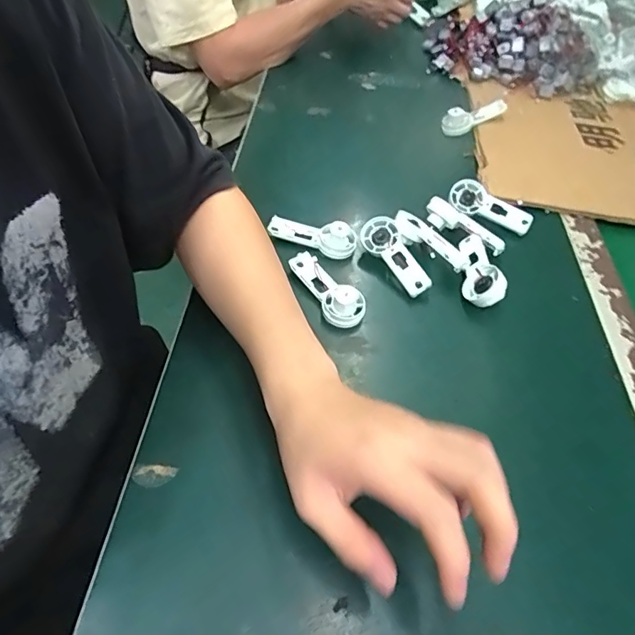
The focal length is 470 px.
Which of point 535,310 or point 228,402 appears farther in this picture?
point 535,310

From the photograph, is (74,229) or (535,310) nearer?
(74,229)

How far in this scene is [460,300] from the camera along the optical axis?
46.8 cm

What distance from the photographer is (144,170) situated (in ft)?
1.165

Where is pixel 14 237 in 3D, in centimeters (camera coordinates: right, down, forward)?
(-19.7, -5.2, 30.6)

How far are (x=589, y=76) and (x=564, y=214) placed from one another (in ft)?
1.242

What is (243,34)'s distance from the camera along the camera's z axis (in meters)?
0.743

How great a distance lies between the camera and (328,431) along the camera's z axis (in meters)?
0.272

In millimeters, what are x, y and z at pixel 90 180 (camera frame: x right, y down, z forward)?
(-160, -97, 331)

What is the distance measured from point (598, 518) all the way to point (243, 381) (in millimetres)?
294

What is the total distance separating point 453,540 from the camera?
22.3 cm

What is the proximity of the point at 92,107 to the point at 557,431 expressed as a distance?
43.2cm

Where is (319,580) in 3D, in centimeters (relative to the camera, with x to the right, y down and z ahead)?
(0.1, 17.1, 30.5)

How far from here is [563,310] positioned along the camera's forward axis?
47.6 cm

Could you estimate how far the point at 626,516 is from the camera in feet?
1.152

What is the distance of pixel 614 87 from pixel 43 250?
2.873ft

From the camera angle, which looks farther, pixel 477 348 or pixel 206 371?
pixel 477 348

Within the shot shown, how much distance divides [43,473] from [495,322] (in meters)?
0.415

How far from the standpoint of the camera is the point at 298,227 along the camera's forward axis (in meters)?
0.503

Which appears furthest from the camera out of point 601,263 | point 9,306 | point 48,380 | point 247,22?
point 247,22

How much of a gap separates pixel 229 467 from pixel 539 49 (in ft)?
2.551

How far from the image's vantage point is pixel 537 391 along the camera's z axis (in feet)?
1.382

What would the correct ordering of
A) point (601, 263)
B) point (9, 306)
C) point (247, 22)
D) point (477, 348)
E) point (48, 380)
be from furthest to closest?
point (247, 22) → point (601, 263) → point (477, 348) → point (48, 380) → point (9, 306)
